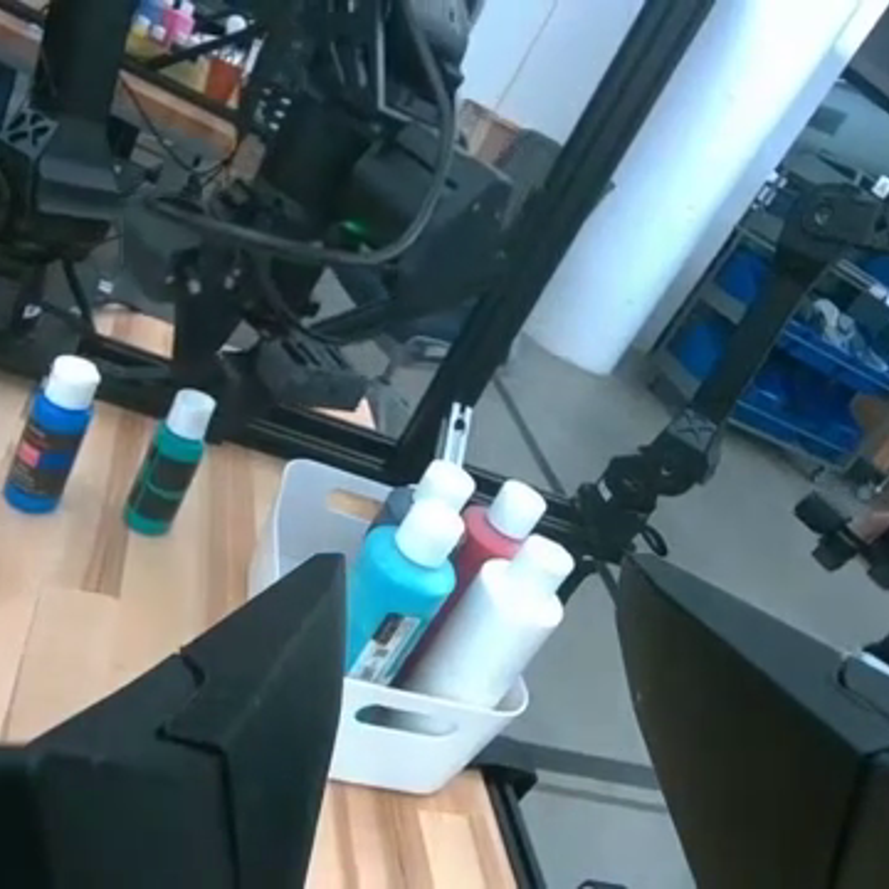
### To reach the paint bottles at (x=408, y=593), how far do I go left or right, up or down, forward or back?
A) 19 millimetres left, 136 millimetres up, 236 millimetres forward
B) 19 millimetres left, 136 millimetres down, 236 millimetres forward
B

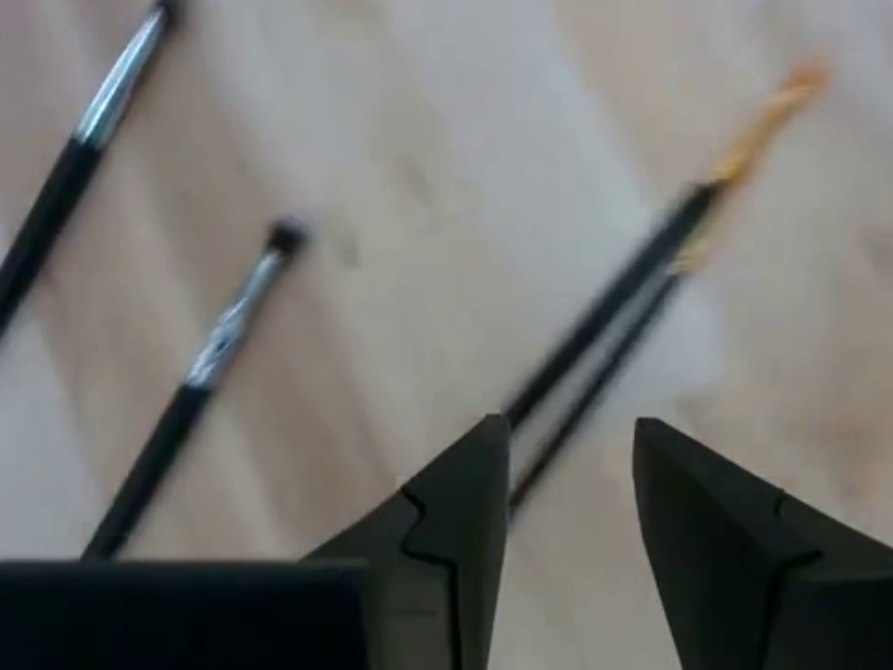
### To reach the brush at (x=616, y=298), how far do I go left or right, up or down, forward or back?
16 millimetres right, 9 millimetres up, 56 millimetres forward.

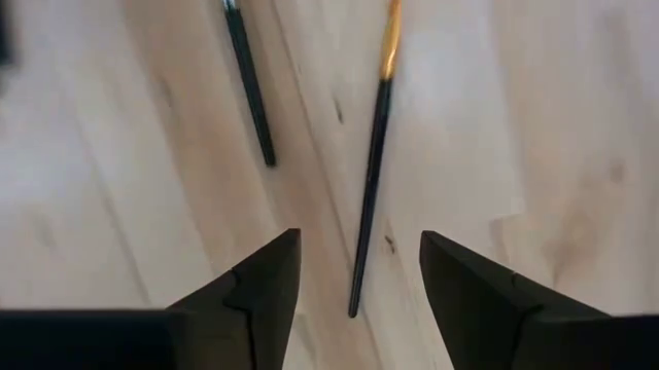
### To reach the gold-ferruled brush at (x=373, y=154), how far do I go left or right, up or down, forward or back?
12 millimetres right, 10 millimetres up, 72 millimetres forward.

